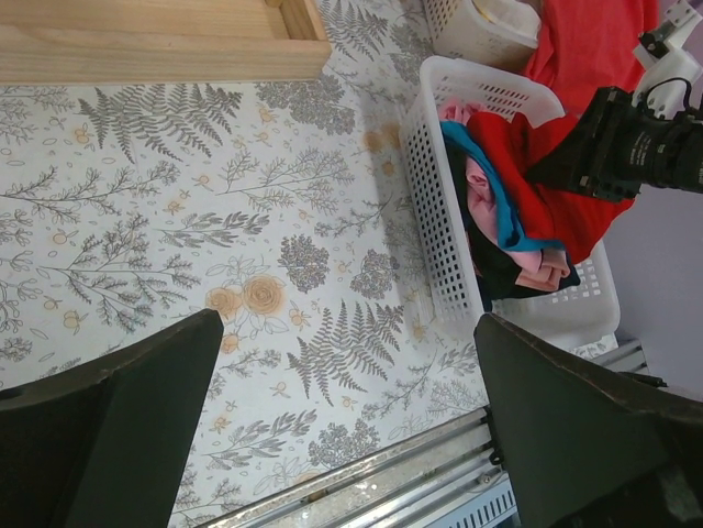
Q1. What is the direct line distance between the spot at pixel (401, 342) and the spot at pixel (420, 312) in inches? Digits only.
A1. 1.9

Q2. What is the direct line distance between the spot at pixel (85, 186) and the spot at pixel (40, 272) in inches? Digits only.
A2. 3.2

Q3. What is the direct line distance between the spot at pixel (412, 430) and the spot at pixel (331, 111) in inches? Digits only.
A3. 15.3

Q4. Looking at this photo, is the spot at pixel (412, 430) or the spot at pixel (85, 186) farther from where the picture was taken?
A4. spot at pixel (412, 430)

